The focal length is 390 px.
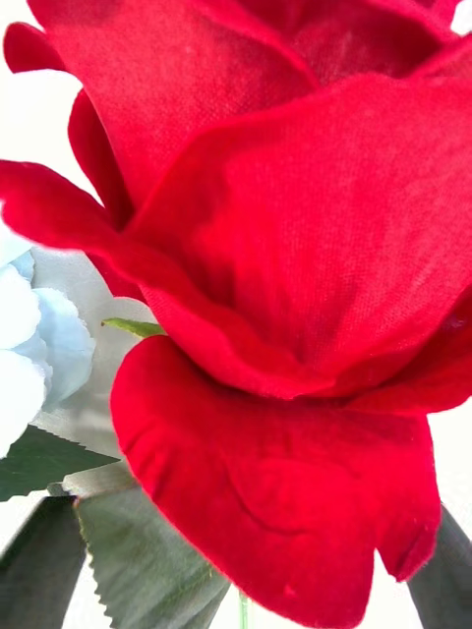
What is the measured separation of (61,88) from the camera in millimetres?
95

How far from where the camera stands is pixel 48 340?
0.359ft

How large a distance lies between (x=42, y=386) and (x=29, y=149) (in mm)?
61

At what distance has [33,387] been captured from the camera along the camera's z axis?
9.0cm

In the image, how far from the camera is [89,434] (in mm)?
122

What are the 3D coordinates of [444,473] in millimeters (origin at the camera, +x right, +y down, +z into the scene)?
(57, 42, 102)

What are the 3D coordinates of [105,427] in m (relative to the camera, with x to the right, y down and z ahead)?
(-0.039, 0.035, 0.120)

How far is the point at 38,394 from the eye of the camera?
3.61 inches

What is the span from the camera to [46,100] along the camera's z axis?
95 millimetres

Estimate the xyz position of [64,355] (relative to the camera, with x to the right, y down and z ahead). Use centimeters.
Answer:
(-4.8, 1.1, 11.1)

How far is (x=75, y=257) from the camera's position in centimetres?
10.6

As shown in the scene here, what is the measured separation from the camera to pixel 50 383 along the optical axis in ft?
0.353

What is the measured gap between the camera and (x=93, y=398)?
4.64 inches
